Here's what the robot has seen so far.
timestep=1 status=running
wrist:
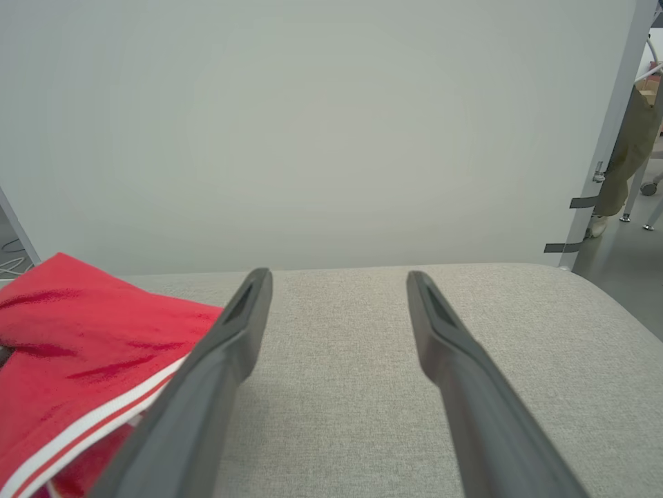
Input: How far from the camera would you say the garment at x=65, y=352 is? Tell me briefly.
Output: Roughly 17.1 centimeters from the viewpoint.
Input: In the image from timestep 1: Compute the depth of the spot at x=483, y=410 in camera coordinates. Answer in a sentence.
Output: The depth is 6.5 centimeters.
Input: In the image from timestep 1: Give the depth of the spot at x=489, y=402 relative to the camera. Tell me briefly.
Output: 6.6 centimeters.
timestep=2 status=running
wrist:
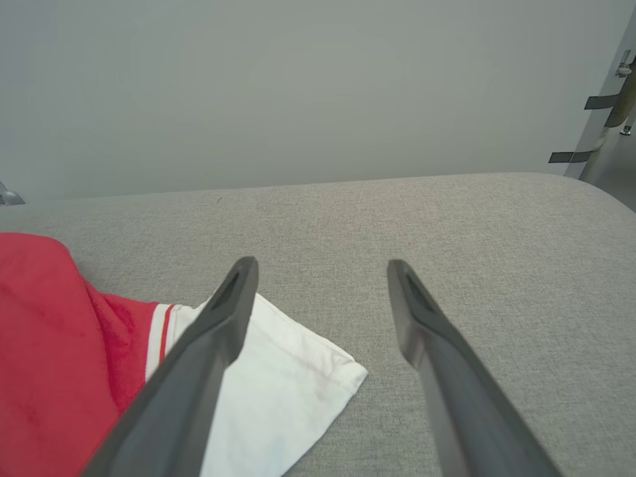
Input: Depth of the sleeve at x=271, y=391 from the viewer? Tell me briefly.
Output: Roughly 19.7 centimeters from the viewpoint.
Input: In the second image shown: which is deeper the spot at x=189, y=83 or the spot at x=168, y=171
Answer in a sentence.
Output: It would be the spot at x=168, y=171.
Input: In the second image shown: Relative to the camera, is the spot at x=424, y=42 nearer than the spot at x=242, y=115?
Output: Yes.
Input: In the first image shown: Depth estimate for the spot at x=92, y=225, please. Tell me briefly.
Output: Depth: 73.0 centimeters.
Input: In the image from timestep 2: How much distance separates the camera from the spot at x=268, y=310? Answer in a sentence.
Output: The spot at x=268, y=310 sits about 23.5 centimeters away.
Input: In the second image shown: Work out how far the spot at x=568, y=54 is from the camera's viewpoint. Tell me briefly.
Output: Close to 45.7 centimeters.
